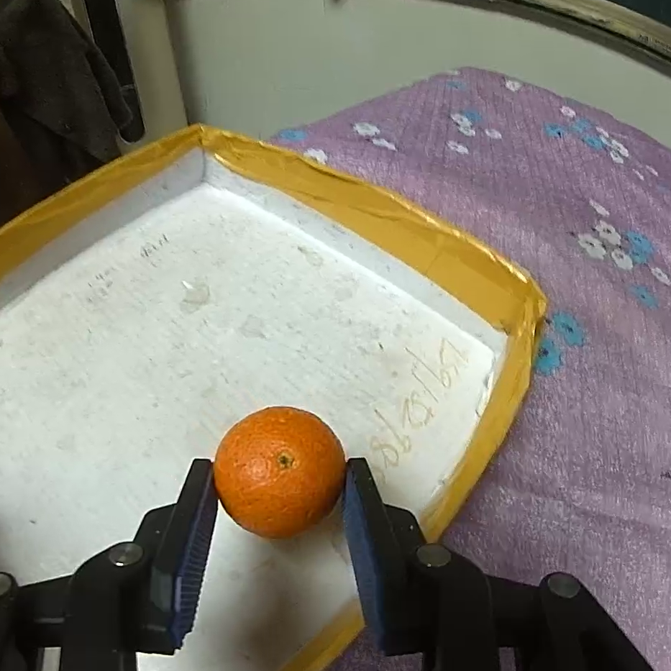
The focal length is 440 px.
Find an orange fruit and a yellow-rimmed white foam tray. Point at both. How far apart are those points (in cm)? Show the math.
Orange fruit: pixel (279, 466), depth ≈ 10.2 cm
Yellow-rimmed white foam tray: pixel (215, 277), depth ≈ 22.0 cm
Gap in the image plane ≈ 7.4 cm
Depth gap = 22.0 - 10.2 = 11.8 cm
Distance = √(gap in the image plane² + depth gap²) = √(7.4² + 11.8²) = 13.9 cm
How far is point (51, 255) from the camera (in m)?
0.22
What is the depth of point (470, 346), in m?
0.19
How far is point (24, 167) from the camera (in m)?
0.71
